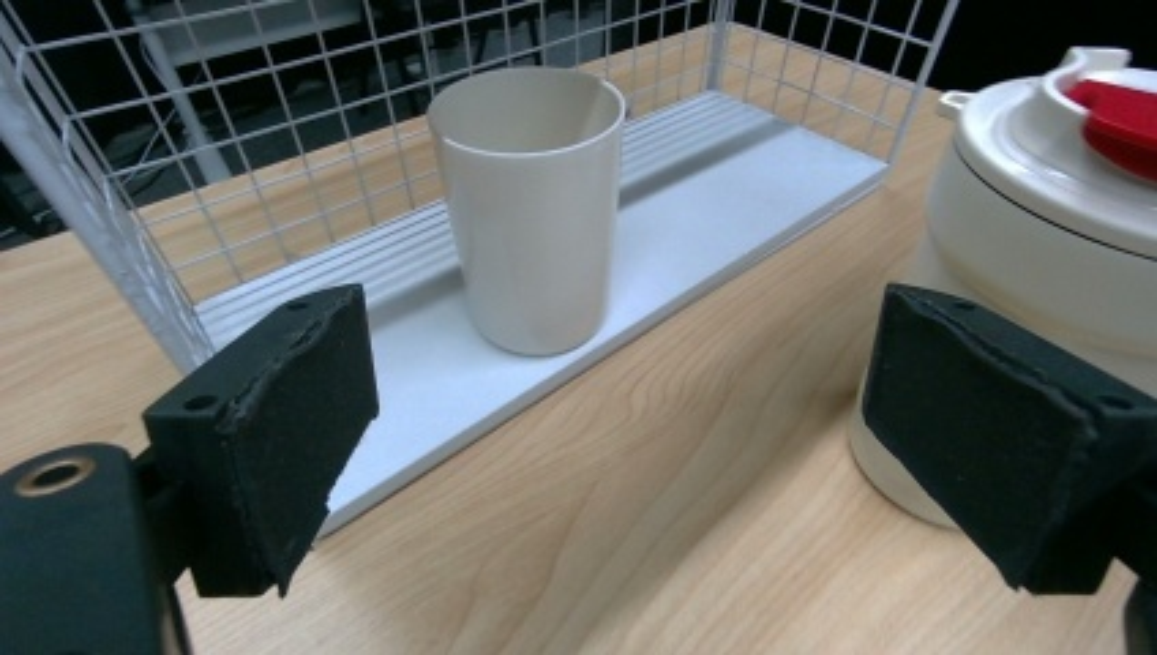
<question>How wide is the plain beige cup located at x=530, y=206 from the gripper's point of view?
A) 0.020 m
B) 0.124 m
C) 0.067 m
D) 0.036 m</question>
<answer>C</answer>
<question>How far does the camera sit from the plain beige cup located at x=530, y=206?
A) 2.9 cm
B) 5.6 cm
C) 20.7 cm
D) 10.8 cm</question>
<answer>C</answer>
